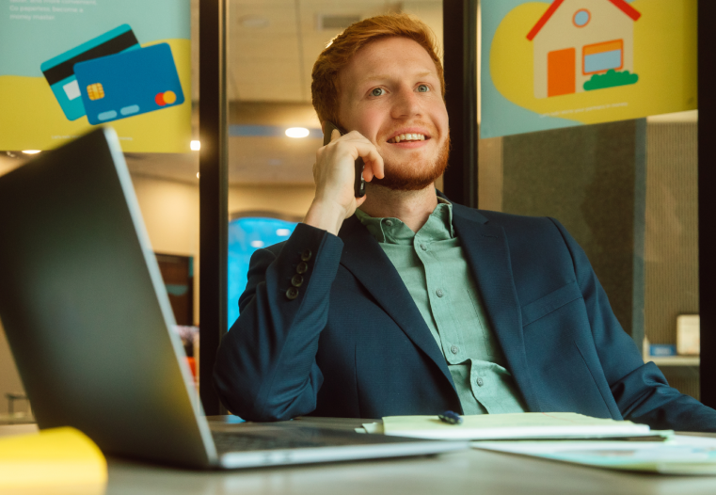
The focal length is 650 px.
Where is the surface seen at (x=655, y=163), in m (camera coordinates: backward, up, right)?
(-2.33, 0.30, 1.06)

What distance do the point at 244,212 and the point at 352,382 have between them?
1.54 meters

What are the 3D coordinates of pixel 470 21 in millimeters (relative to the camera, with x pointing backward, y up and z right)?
(-2554, 885, 441)

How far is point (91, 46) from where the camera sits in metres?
2.56

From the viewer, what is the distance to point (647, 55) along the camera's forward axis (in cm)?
229

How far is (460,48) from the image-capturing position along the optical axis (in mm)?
2539

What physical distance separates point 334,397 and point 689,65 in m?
1.75

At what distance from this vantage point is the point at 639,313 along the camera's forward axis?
2.34 m

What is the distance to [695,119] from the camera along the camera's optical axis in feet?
7.24

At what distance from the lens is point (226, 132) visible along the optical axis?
2.61 metres

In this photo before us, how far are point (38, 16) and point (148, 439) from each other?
2515 mm

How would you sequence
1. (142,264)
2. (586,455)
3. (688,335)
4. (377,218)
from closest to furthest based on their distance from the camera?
(142,264), (586,455), (377,218), (688,335)

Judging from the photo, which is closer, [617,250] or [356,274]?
[356,274]

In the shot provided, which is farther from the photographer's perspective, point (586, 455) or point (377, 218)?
point (377, 218)

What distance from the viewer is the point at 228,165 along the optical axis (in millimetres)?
2603

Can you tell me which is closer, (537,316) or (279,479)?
(279,479)

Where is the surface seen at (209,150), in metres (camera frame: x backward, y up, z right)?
(-2.55, 0.38, -0.58)

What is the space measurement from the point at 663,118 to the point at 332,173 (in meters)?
1.45

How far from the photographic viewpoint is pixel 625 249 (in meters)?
2.37

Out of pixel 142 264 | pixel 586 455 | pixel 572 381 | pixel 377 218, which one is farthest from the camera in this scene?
pixel 377 218

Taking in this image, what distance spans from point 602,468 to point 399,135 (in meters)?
1.28

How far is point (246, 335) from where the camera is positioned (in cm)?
114

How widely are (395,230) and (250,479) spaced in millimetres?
1089
